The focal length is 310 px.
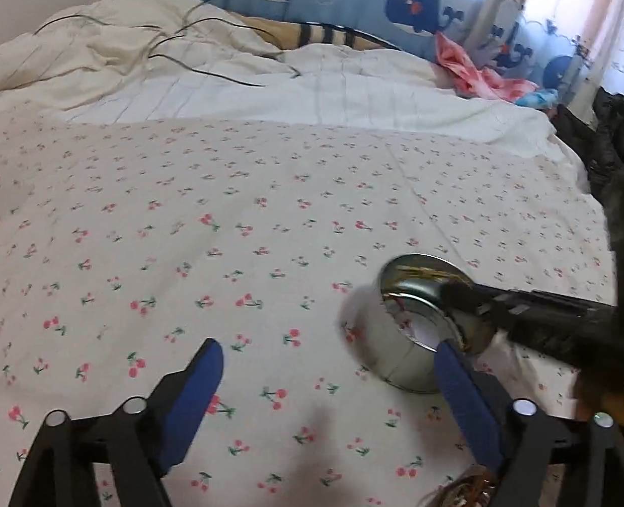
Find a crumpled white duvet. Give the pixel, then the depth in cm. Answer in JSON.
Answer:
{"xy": [128, 49], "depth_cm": 46.4}

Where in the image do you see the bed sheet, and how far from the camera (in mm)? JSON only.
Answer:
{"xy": [178, 260], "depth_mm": 225}

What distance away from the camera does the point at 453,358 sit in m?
0.098

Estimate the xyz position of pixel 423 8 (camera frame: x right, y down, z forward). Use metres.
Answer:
(0.366, -0.839, 0.761)

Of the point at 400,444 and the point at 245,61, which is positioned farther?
the point at 245,61

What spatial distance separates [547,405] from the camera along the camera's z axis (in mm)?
191

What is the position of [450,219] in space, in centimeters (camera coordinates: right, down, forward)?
(16.8, -4.2, 35.0)

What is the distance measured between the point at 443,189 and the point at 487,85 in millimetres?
674

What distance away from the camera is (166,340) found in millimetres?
183

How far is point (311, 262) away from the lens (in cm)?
26.2

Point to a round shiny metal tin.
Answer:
[405, 331]

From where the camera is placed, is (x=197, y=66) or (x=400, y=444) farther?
(x=197, y=66)

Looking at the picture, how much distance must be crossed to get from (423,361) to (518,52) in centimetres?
132.8

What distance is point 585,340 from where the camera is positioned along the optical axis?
91 mm

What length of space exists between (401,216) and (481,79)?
2.550 ft

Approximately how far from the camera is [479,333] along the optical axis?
0.193m

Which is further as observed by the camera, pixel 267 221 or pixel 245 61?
pixel 245 61

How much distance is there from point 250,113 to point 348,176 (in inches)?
8.34

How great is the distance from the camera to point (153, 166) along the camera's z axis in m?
0.306

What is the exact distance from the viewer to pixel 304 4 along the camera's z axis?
733 mm
